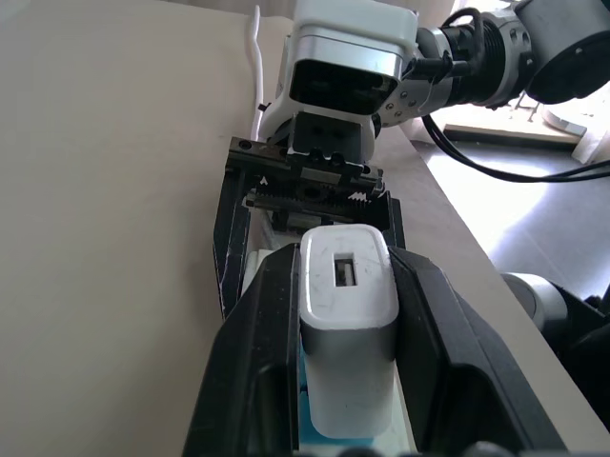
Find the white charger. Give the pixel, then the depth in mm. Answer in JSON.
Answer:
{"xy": [347, 329], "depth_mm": 77}

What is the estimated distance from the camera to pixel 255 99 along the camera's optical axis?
35.3 cm

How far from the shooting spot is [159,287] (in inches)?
7.24

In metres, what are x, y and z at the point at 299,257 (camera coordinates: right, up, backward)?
(-0.001, -0.007, -0.093)

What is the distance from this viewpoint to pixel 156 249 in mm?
200

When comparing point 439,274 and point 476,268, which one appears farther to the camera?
point 476,268

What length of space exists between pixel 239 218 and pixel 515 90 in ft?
0.752

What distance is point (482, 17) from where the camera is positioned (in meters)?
0.258

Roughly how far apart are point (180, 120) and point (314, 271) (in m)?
0.255

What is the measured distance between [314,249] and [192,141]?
217 mm

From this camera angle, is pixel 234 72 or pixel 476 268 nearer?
pixel 476 268

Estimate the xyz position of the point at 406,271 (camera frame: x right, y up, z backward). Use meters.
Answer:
(0.022, -0.009, -0.082)

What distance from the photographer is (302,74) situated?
136 millimetres

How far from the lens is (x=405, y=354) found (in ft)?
0.254

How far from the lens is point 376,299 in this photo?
0.082m

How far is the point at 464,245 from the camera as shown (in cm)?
24.5

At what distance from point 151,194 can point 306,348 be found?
0.180 meters

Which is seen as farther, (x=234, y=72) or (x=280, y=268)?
(x=234, y=72)
